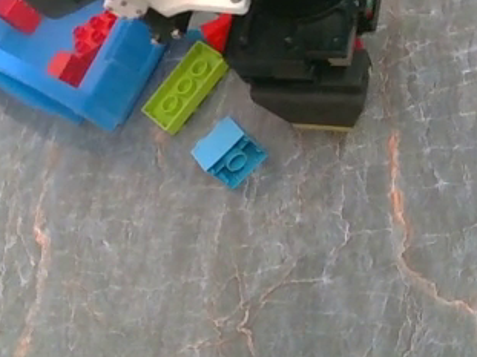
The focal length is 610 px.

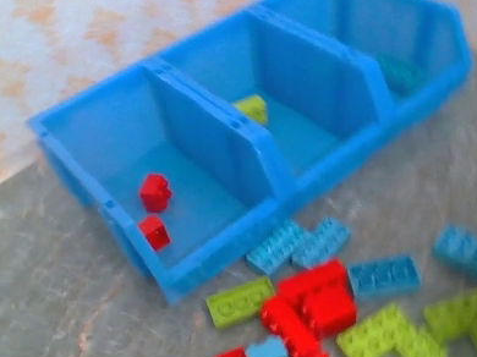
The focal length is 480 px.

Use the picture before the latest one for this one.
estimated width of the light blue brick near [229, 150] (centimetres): 3.7
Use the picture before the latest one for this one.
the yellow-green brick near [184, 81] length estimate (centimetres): 6.5
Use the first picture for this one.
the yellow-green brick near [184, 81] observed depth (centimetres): 41.7
